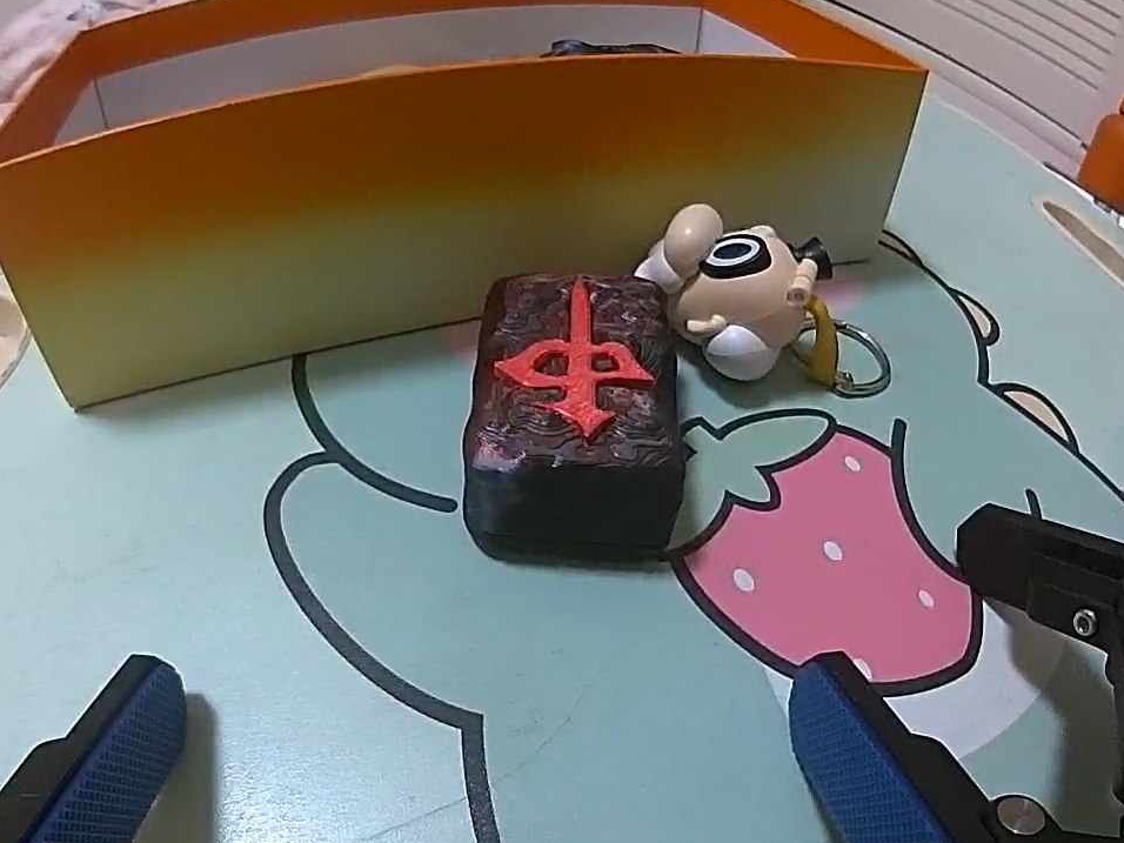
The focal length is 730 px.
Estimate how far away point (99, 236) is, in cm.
12.8
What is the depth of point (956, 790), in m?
0.065
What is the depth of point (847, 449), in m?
0.148
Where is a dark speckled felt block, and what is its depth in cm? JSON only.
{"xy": [569, 442], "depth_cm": 11.6}
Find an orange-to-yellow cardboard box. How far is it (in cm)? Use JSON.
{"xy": [242, 176], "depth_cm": 12.9}
